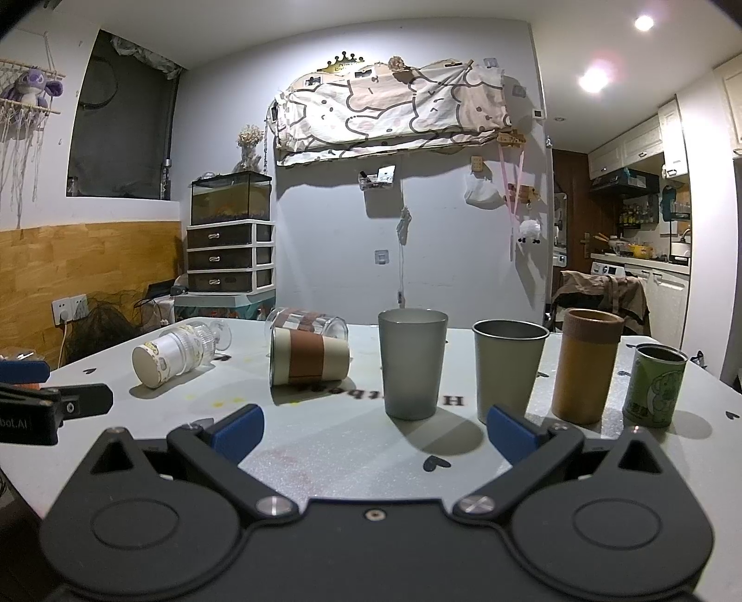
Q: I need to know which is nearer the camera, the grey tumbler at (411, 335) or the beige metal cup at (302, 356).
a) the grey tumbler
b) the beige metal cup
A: a
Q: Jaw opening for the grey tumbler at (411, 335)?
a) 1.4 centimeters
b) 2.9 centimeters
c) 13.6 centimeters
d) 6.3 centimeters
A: d
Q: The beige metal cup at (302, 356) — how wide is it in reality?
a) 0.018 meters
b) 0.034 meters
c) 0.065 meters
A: c
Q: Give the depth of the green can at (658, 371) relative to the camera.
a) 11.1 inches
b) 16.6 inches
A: a
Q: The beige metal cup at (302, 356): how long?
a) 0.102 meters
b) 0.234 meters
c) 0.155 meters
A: a
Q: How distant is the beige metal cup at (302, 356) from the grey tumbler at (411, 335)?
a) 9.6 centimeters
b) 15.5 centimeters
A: b
